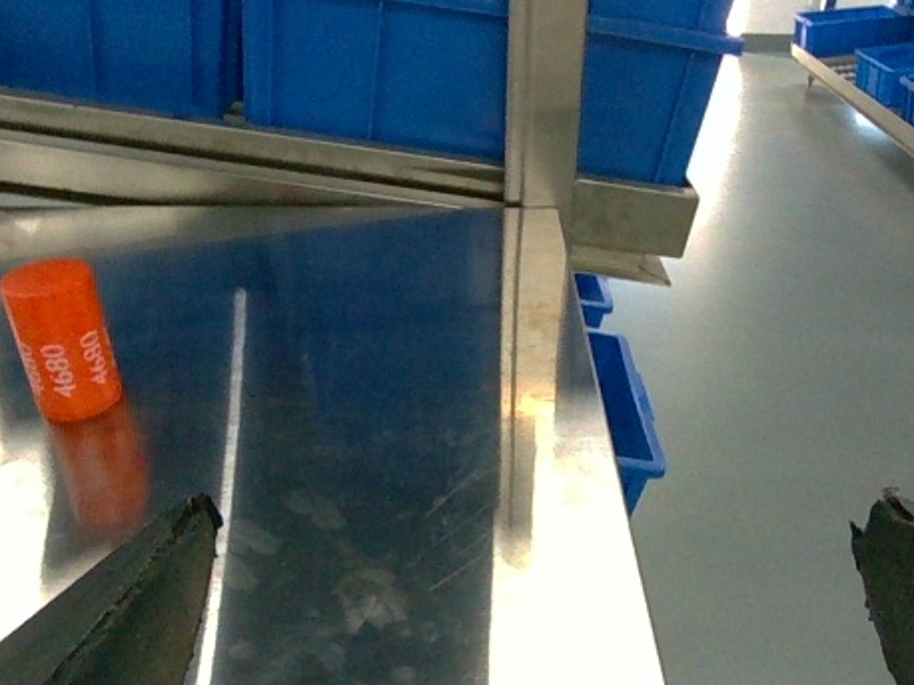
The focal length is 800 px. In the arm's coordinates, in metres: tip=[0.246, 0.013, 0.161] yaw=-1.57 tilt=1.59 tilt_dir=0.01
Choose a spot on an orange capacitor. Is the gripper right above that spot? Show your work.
Orange capacitor: pixel (50, 296)
Going straight down, the gripper lands: below the image
Error right in the image ~ -0.229 m
Error up in the image ~ 0.294 m
Image right, in the arm's axes = (cos(yaw), sin(yaw)) = (cos(-1.57), sin(-1.57)) = (0.001, -1.000)
Image up, in the arm's axes = (-sin(yaw), cos(yaw)) = (1.000, 0.001)
Move = error right * image right + error up * image up = -0.229 * (0.001, -1.000) + 0.294 * (1.000, 0.001) = (0.294, 0.229) m
New position = tip + move = (0.246, 0.013) + (0.294, 0.229) = (0.540, 0.242) m
Length of the move = sqrt(0.294**2 + 0.229**2) = 0.373 m
Lined up (within 0.02 m)? 0.373 >= 0.02, so no
